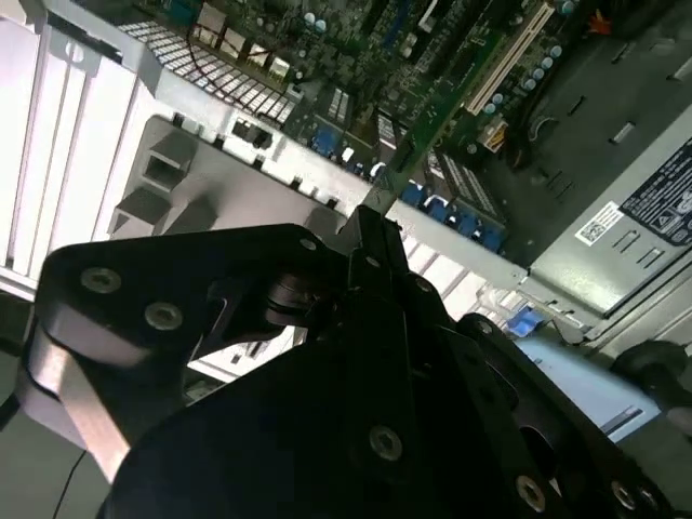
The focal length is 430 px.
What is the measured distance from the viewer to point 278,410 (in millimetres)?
70

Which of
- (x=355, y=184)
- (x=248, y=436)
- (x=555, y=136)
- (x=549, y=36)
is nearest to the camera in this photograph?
(x=248, y=436)

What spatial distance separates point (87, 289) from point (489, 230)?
24.8 centimetres

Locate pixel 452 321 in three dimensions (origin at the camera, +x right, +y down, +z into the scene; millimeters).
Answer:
(31, 19, 124)

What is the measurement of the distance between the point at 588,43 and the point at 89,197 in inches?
18.11

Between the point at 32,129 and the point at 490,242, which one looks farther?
the point at 32,129

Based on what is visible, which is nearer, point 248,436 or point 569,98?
point 248,436

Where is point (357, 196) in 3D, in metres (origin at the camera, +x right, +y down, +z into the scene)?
(0.007, -0.032, 0.229)

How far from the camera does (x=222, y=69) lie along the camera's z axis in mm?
286

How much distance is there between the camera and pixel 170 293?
0.260 feet

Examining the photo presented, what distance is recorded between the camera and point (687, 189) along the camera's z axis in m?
0.222

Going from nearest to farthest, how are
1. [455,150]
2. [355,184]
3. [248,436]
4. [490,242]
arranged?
[248,436]
[355,184]
[490,242]
[455,150]

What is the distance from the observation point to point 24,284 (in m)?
0.498

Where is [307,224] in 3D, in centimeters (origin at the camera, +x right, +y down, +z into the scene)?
(-3.5, -3.0, 41.0)

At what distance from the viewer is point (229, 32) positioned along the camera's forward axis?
300 millimetres

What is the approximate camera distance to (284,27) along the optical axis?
1.053 ft

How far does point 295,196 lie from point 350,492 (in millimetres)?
365

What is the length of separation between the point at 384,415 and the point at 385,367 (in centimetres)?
1.2

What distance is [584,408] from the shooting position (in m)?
0.516

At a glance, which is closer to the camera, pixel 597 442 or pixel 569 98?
pixel 597 442

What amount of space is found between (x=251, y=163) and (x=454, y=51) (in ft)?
0.657

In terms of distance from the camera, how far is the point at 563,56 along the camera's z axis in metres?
0.319

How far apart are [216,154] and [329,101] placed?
152 mm
